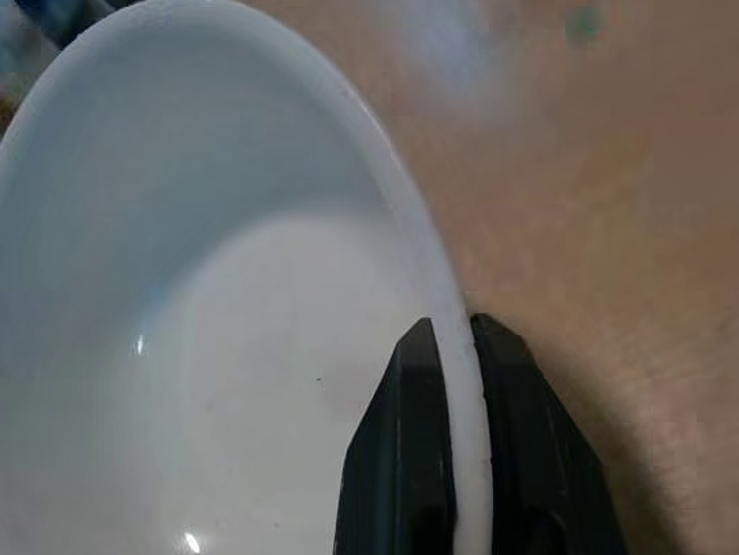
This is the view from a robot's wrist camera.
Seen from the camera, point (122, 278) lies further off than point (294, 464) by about 1.0 inches.
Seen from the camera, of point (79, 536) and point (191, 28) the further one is point (79, 536).
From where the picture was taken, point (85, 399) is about 6.2 inches away.
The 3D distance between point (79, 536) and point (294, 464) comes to 2.4 inches.
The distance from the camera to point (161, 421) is 6.1 inches.
